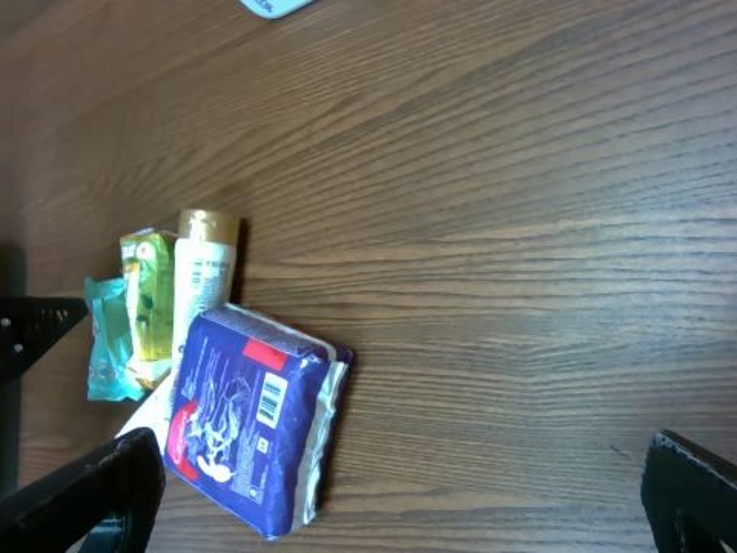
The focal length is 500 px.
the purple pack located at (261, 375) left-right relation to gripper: left
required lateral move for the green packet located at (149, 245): left
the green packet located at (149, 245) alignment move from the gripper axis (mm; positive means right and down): [-215, 82]
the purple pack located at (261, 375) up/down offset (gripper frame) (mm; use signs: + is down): 127
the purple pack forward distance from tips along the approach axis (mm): 201
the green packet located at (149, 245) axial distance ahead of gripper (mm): 322
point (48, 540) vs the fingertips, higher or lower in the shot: lower
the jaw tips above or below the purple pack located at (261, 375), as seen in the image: below
